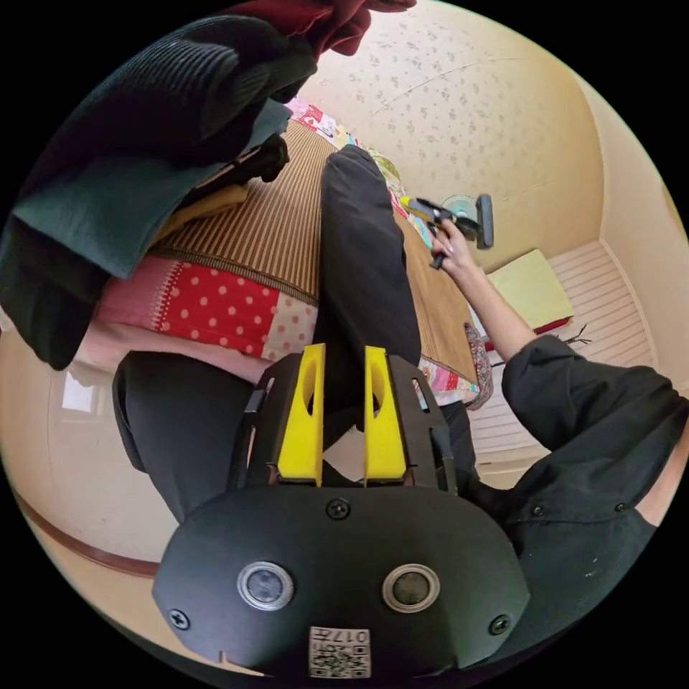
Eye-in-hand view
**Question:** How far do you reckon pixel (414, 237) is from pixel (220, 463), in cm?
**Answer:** About 124.6 centimetres

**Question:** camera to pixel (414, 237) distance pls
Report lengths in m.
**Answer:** About 1.004 metres

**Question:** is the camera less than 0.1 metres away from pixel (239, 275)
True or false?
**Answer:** False

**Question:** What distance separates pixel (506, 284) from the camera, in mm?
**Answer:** About 2243 millimetres

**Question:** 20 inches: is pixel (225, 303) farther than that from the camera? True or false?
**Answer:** False

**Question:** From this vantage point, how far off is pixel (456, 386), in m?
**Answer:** About 0.761 metres

